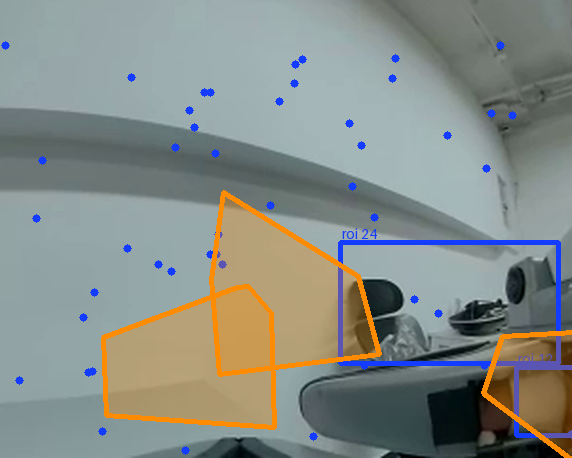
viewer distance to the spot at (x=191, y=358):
77.5 cm.
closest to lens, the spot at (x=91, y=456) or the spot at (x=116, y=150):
The spot at (x=91, y=456).
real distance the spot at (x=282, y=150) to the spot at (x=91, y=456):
95.9 cm.
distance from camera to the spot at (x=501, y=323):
146.1 cm.
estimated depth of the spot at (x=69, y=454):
30.4 cm.
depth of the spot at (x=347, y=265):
126.9 cm.
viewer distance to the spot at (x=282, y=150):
96.0 cm.
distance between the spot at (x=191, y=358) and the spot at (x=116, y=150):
67.4 cm.
